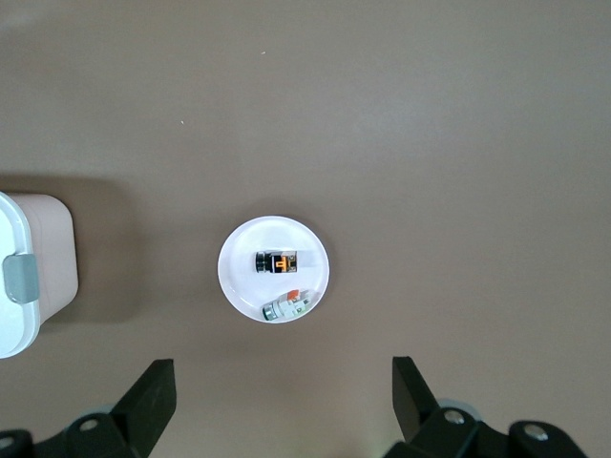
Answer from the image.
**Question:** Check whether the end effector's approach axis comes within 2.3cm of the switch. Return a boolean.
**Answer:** False

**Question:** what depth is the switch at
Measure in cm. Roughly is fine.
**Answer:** 59cm

